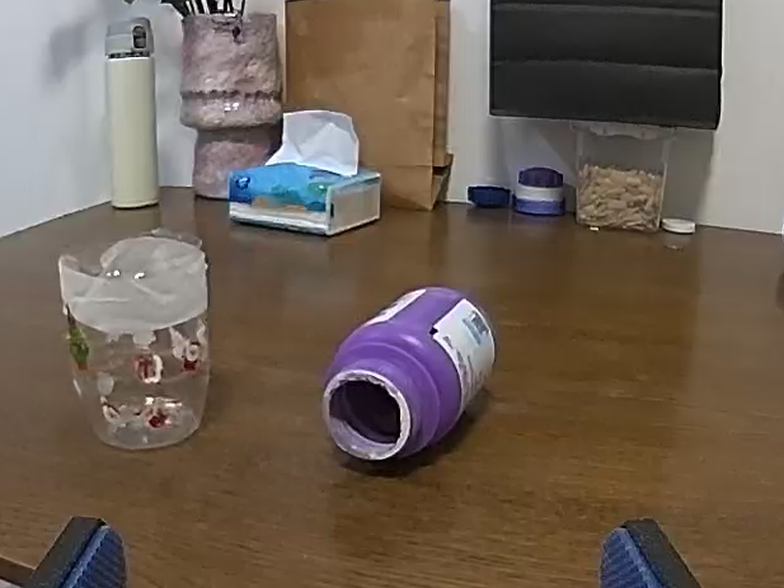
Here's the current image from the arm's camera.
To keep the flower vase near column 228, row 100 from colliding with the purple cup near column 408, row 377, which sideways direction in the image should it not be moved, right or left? Right
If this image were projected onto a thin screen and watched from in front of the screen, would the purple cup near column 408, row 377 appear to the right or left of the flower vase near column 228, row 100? Right
